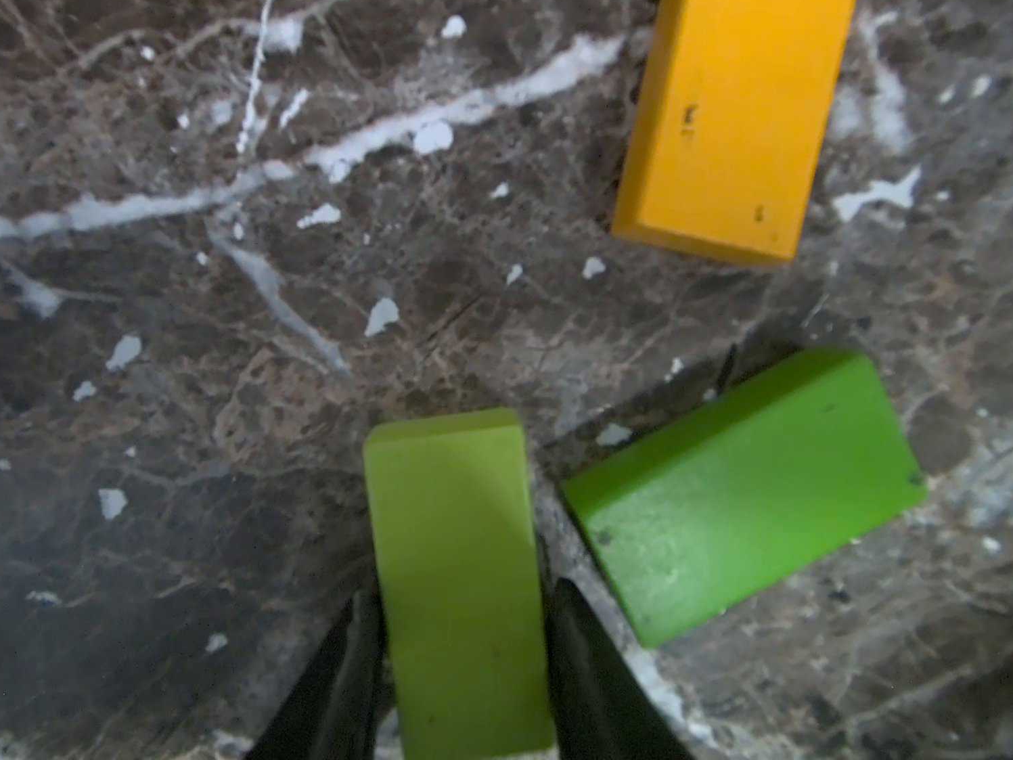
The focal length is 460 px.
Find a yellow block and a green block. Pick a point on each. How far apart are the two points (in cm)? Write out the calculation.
Yellow block: at (755, 8), depth ≈ 7.8 cm
Green block: at (787, 467), depth ≈ 8.3 cm
Difference across the image ≈ 7.6 cm
Depth difference = 8.3 - 7.8 = 0.5 cm
Straight-line distance = √(difference across the image² + depth difference²) = √(7.6² + 0.5²) = 7.6 cm
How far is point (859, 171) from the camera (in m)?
0.09
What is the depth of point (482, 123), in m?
0.09
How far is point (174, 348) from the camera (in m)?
0.10
